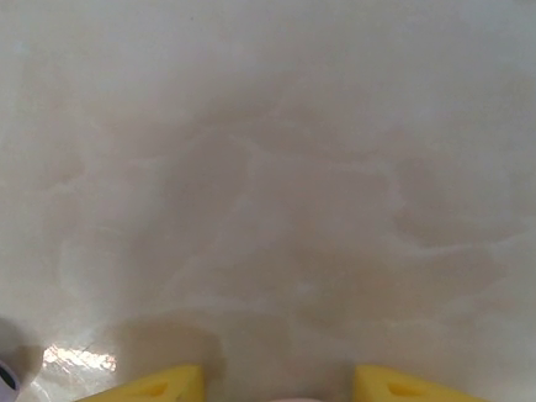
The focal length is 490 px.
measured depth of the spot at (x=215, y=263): 88 mm
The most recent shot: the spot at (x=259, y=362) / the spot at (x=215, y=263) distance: 22 mm
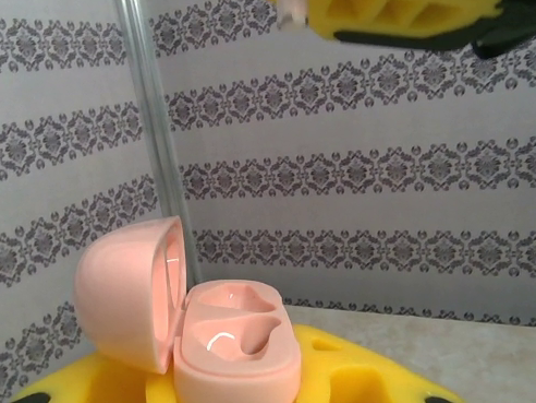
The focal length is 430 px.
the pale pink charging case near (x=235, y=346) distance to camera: 70 mm
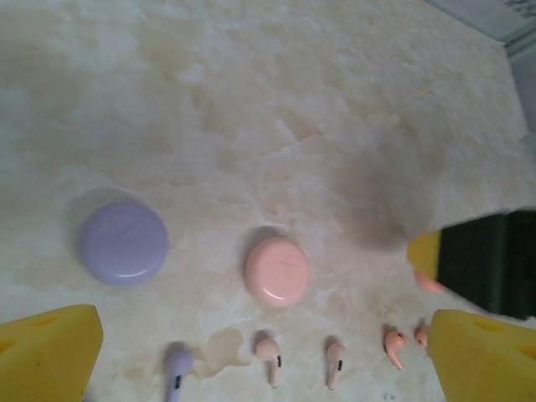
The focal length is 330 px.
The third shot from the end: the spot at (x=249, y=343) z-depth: 91 mm
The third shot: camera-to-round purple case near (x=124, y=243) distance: 185 mm
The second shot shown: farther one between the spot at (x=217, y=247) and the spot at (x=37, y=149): the spot at (x=217, y=247)
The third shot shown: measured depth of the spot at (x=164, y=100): 240 mm
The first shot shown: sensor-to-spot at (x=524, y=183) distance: 84 mm
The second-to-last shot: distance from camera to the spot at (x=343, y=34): 112 mm
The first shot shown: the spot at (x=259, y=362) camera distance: 92 mm
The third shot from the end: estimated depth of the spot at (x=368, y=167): 84 mm
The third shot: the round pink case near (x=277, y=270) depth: 230 mm
